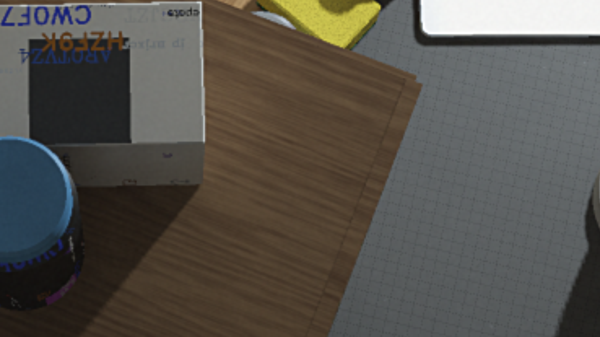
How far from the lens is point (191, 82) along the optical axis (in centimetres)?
97.7

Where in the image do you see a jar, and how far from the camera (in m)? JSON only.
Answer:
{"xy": [15, 223], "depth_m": 0.915}

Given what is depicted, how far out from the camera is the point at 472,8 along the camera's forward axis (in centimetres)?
168.8

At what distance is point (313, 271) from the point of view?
1.028 meters

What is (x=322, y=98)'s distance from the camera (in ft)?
3.460
